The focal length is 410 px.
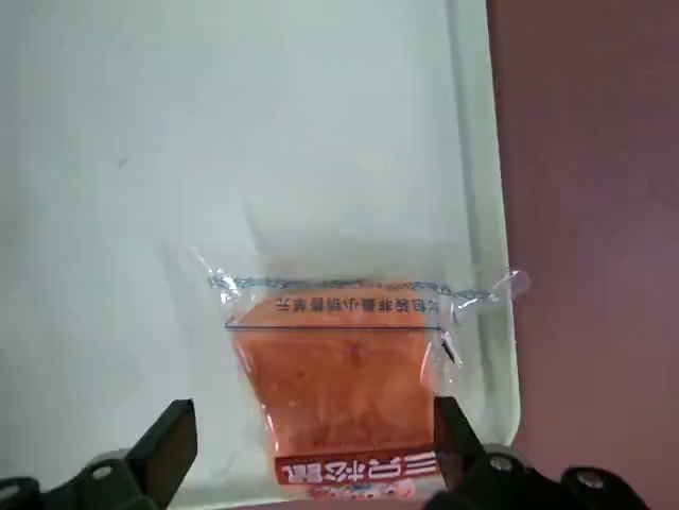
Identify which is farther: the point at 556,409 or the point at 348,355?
the point at 556,409

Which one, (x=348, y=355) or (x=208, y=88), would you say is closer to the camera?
(x=348, y=355)

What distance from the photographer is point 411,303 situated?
166 millimetres

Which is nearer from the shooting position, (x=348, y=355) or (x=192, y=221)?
(x=348, y=355)

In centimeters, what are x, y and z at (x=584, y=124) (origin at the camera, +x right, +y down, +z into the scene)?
(11.0, -6.0, 18.4)

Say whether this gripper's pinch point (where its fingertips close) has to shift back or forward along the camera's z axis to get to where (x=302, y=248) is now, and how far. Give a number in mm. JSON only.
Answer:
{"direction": "forward", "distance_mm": 35}

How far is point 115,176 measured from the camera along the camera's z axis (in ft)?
0.618

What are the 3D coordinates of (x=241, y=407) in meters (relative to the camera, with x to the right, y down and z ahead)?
(-0.049, 0.073, 0.200)

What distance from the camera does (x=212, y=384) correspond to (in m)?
0.198

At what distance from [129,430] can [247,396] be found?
0.202 ft

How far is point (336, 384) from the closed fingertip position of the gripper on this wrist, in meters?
0.010

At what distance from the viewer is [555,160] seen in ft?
0.611

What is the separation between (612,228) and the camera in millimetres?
189

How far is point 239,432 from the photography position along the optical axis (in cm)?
20.1

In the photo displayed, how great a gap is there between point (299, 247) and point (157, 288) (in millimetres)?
71

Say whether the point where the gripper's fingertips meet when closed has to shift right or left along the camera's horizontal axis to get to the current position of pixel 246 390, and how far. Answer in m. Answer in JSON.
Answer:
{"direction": "left", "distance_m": 0.037}

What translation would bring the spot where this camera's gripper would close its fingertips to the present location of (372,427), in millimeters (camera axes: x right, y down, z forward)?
(21, 13, 8)

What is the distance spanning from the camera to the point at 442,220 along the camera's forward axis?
0.617ft

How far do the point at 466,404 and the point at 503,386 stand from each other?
20mm

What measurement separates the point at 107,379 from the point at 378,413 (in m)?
0.134

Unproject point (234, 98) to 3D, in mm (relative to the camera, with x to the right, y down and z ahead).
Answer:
(-48, -71, 184)

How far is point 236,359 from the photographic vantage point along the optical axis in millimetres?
197

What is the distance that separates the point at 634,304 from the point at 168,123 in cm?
23.3

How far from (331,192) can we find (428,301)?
6.5cm

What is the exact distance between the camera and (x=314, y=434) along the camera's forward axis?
6.45 inches
